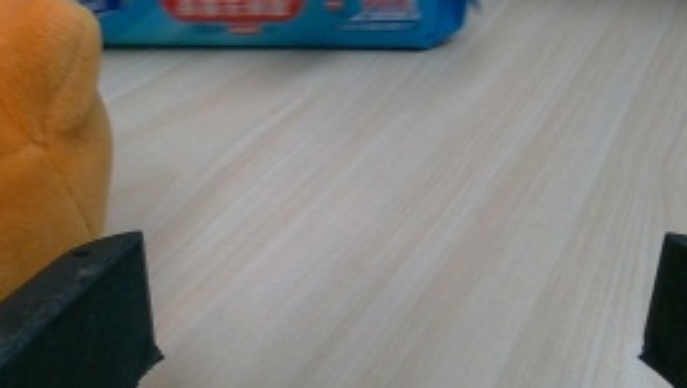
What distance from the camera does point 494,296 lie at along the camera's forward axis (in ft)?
0.54

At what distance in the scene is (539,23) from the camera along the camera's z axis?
0.30 metres

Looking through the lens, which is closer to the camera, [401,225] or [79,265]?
[79,265]

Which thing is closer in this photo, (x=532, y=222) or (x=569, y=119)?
(x=532, y=222)

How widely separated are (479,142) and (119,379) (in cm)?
17.3

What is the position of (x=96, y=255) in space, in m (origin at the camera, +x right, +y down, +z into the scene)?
(-0.037, 0.009, 0.081)

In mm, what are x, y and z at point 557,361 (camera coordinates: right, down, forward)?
(60, 47, 149)

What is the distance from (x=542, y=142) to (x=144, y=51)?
18.5cm

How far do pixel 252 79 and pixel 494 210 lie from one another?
0.402ft

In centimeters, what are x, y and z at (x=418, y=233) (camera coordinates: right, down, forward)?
(2.5, 1.3, 18.3)

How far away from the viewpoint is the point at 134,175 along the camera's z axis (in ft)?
0.65

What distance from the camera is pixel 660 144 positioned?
0.22m

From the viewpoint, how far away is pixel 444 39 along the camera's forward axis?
27.6cm

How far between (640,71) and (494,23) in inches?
3.05

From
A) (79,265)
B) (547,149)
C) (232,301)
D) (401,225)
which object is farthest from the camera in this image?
(547,149)

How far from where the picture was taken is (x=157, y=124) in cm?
22.1

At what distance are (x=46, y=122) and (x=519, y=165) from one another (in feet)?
0.55

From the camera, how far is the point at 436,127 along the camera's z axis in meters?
0.23

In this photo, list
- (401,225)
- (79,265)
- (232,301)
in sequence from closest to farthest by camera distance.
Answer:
(79,265), (232,301), (401,225)

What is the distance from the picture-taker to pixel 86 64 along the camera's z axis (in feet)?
0.33

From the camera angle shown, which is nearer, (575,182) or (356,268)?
(356,268)

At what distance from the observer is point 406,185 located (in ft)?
0.66

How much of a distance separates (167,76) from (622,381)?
21.2cm
